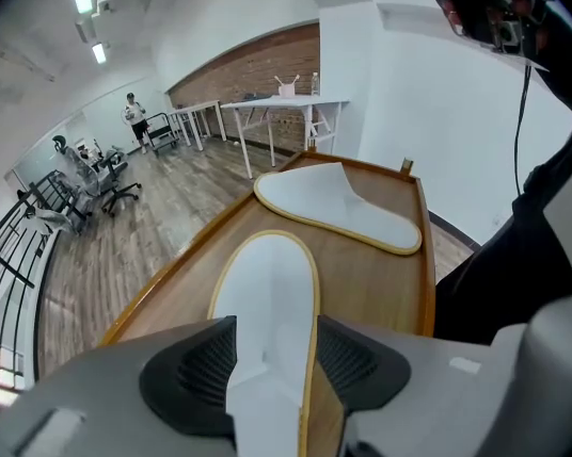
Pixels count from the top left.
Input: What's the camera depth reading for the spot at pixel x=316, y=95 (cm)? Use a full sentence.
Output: In this image, the depth of the spot at pixel x=316, y=95 is roughly 110.3 centimeters.
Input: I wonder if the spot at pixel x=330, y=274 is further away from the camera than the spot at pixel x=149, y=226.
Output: No
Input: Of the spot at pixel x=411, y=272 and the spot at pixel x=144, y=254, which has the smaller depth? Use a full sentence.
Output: The nearer to the camera, of the spot at pixel x=411, y=272 and the spot at pixel x=144, y=254, is the spot at pixel x=411, y=272.
